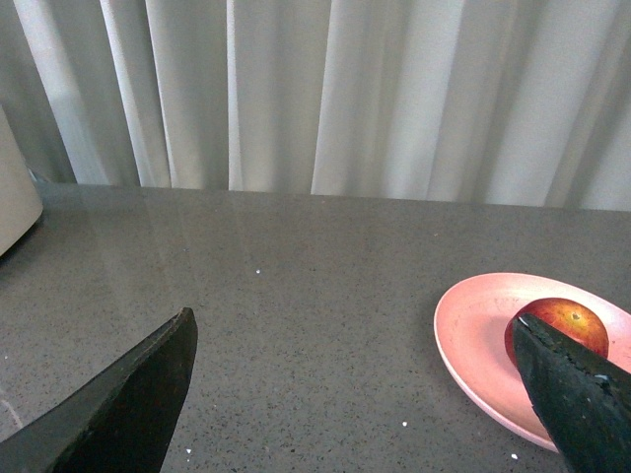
(1) from the fingertips, is the plate at (474, 310) under 80 cm away
Yes or no?
Solution: Yes.
(2) from the fingertips, is the apple at (568, 315) under 70 cm away
Yes or no?
Solution: Yes.
